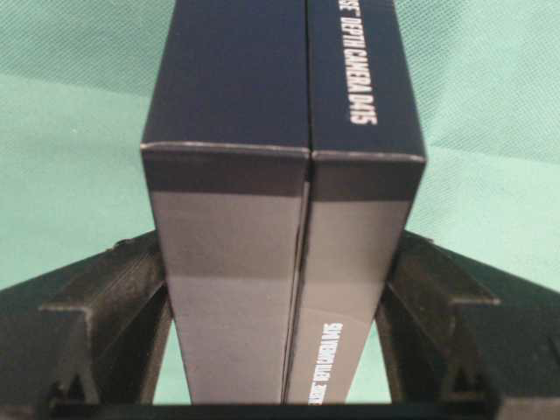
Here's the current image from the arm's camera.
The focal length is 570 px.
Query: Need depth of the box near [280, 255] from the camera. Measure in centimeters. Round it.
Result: ~11 centimeters.
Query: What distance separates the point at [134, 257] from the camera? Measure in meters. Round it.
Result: ~0.12 meters.
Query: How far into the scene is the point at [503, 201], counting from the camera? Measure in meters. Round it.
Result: ~0.25 meters.
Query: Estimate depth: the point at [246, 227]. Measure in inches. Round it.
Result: ~4 inches.
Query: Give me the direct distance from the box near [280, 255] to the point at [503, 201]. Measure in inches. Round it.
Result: ~7 inches.
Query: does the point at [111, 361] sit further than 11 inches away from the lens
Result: No.
